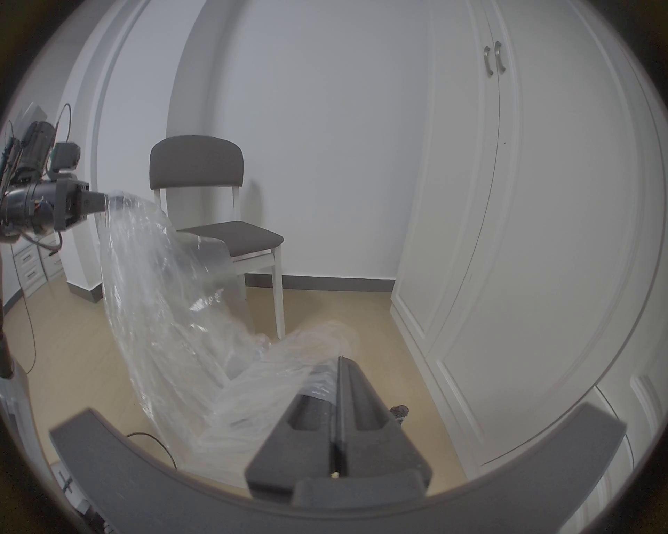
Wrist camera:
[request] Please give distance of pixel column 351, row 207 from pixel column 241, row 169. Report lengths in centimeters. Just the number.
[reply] 56.2
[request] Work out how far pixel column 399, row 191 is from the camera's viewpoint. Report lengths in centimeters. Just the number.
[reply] 88.5
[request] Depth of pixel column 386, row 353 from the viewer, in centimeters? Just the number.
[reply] 70.1
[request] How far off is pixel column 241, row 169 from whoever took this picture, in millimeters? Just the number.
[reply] 668
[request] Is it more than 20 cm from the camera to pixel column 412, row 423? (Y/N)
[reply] Y
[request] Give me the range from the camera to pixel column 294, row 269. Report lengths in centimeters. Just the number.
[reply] 103.7
